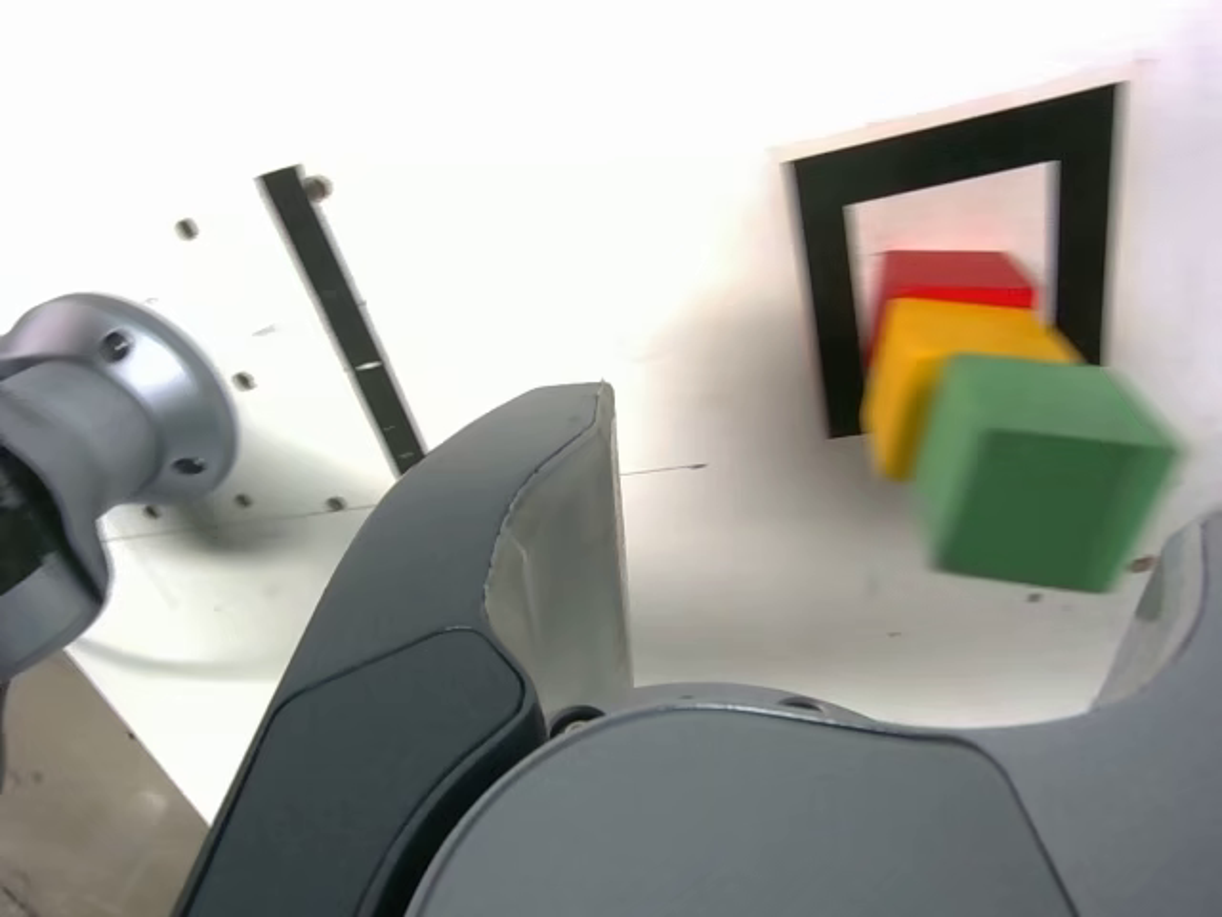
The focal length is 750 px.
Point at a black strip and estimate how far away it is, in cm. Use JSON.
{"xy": [302, 228], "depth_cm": 28.7}
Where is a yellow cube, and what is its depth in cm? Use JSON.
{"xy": [927, 333], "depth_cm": 19.7}
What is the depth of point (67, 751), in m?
1.984
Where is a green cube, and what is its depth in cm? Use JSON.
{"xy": [1045, 463], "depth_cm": 14.4}
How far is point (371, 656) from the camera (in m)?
0.073
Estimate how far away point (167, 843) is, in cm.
214.7
